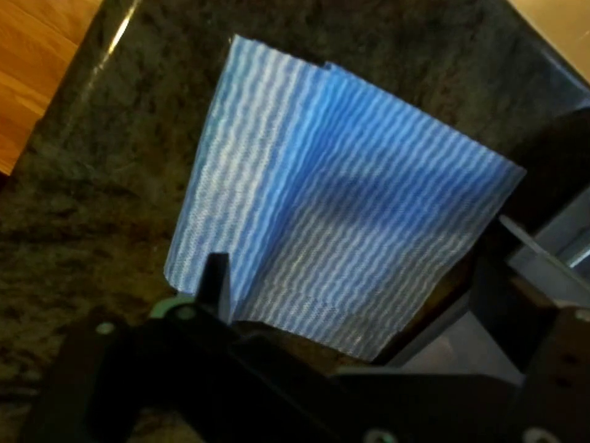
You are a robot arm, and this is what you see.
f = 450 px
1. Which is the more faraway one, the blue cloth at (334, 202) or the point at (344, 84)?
the blue cloth at (334, 202)
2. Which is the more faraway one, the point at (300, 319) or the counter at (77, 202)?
the point at (300, 319)
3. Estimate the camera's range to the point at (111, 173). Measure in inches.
9.7 inches
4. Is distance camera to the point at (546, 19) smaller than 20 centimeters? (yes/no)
no
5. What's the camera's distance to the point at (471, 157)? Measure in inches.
10.1 inches
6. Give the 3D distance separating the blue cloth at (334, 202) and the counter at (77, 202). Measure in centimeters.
14.7 centimeters
